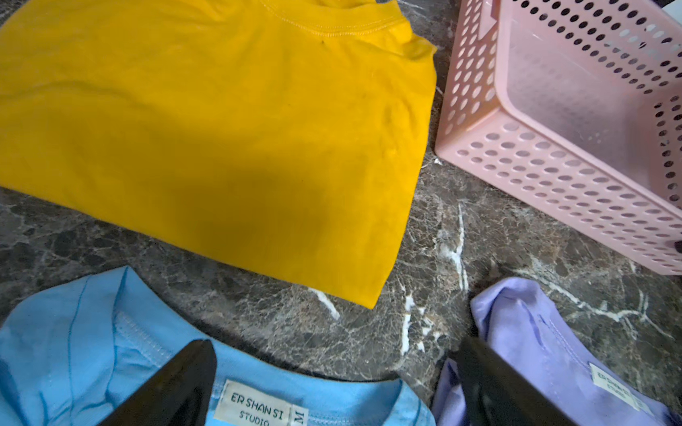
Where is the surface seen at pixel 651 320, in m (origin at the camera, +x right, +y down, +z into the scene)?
(0.329, 0.106, 0.300)

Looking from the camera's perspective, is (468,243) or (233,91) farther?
(468,243)

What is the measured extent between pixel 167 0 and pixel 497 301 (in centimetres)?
32.7

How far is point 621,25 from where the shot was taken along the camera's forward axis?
12.24 inches

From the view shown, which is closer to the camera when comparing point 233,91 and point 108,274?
point 108,274

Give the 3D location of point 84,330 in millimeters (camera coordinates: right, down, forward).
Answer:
(-126, 54, 133)

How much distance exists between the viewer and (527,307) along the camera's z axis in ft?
0.72

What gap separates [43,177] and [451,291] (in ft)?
0.90

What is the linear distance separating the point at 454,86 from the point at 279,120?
0.541 feet

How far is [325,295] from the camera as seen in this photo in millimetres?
190

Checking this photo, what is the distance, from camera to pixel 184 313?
0.523 ft

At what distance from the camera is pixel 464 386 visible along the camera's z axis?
9.8 cm

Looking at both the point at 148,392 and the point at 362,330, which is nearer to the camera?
the point at 148,392

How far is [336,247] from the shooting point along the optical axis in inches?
7.27

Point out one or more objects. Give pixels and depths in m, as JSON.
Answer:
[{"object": "basket", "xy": [561, 180], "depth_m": 0.219}]

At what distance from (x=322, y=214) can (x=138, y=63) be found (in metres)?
0.15

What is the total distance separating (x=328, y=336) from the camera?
18.5 centimetres

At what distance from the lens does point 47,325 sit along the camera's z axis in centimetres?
13.0
